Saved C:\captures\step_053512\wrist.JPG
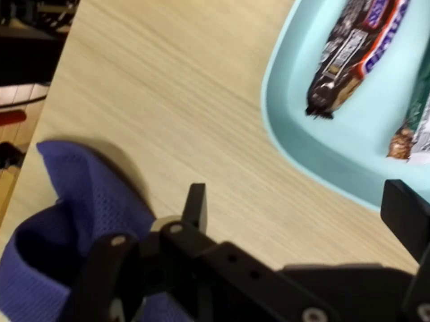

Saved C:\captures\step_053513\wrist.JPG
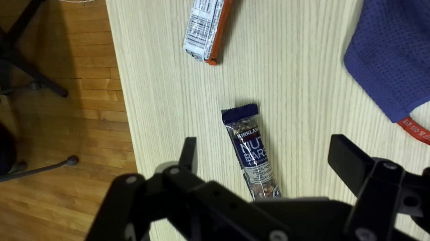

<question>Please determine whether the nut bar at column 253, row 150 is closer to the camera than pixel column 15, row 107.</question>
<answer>yes</answer>
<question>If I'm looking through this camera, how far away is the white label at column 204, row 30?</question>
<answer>about 0.277 meters</answer>
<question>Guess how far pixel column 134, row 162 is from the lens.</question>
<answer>about 1.336 meters</answer>
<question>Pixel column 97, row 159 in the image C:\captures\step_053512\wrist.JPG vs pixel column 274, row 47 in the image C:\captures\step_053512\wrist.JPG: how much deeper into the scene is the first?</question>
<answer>about 0.079 meters</answer>
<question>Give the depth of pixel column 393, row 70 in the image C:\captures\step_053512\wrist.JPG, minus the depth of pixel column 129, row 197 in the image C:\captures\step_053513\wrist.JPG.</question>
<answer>0.135 meters</answer>
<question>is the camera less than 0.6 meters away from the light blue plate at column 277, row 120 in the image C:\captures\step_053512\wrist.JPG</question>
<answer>yes</answer>
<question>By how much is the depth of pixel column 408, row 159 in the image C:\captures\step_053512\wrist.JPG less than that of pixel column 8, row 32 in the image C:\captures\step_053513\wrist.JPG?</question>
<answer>1.013 meters</answer>
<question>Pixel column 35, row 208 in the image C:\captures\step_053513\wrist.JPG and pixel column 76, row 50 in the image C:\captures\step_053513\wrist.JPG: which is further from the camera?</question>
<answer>pixel column 35, row 208 in the image C:\captures\step_053513\wrist.JPG</answer>
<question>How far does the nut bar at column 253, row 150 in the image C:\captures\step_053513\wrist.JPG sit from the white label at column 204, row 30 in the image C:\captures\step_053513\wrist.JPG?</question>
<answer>about 0.151 meters</answer>
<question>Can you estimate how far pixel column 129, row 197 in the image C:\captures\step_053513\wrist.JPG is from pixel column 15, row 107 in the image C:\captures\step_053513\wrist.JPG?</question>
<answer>about 1.955 meters</answer>
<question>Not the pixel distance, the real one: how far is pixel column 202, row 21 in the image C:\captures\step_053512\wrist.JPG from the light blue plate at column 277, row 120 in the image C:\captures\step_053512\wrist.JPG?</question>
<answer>about 0.100 meters</answer>
